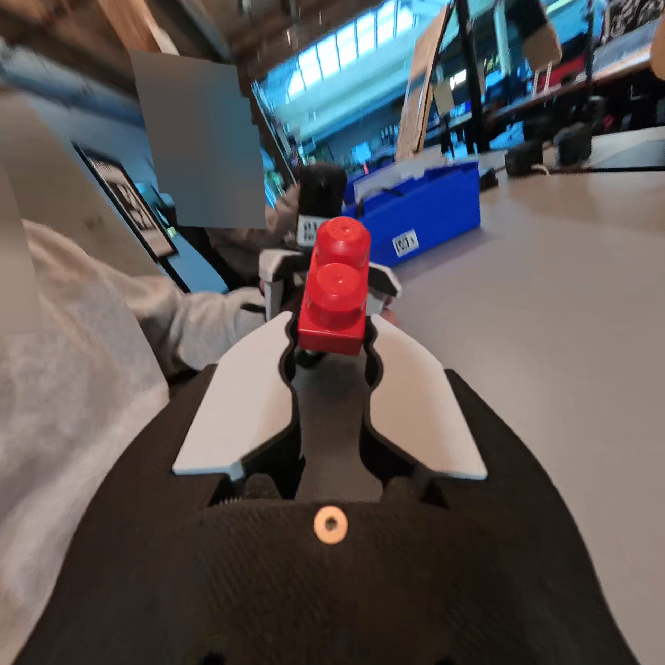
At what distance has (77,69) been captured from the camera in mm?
3382

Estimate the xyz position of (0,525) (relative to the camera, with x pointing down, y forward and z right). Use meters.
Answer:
(0.129, 0.187, -0.222)

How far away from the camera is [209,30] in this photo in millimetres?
3816

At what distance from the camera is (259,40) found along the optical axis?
4644mm

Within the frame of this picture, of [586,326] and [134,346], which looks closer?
[586,326]

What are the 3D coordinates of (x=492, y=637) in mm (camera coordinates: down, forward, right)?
(43, 39, 22)

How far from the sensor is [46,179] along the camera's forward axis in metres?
3.210

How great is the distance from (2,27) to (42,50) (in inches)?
11.86

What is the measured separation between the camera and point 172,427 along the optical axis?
72mm

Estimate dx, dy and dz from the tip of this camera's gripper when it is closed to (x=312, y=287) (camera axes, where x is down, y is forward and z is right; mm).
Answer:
(-12, -27, -8)

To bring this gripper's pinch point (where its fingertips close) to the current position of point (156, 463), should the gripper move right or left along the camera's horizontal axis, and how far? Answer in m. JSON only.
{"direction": "left", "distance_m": 0.040}

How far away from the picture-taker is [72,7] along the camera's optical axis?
248.1 centimetres

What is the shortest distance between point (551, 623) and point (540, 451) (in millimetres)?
157

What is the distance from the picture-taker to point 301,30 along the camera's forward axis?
467.7cm

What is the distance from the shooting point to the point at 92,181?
132.89 inches

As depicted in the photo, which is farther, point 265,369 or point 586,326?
point 586,326

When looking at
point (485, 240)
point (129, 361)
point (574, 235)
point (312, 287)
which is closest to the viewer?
point (312, 287)

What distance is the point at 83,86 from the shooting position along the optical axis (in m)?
3.338

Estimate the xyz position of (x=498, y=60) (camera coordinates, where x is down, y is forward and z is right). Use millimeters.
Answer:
(-4810, 4927, 2939)

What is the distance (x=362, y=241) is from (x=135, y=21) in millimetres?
2229

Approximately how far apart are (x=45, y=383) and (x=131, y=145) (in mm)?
5640

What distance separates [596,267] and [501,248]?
128 mm

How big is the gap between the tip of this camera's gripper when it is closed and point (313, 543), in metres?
0.107

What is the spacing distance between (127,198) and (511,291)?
3.270ft

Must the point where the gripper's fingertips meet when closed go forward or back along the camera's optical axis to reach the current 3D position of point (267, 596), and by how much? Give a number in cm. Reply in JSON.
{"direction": "back", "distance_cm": 10.4}

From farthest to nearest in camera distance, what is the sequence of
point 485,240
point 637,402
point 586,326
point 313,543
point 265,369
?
point 485,240
point 586,326
point 637,402
point 265,369
point 313,543
